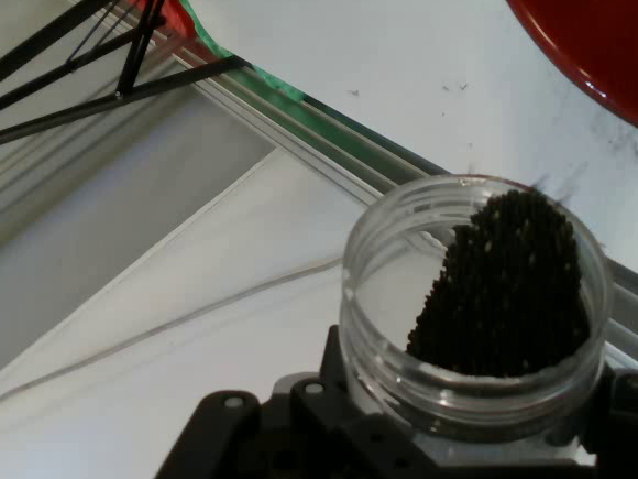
Q1. From where the camera stands, is the surface at (267, 252) or the surface at (551, 135) closer?
A) the surface at (551, 135)
B) the surface at (267, 252)
A1. A)

Q2. Which has more distance from the camera: the surface at (12, 324) or the surface at (39, 164)?
A) the surface at (39, 164)
B) the surface at (12, 324)
A2. A)

Q3. the depth at the surface at (87, 236)?
A) 51.4 cm
B) 96.7 cm
A3. B)

Q4. I need the actual distance from the surface at (39, 164) to the surface at (551, 135), not the on-screen one.
A) 42.6 cm
B) 85.9 cm
A4. B)

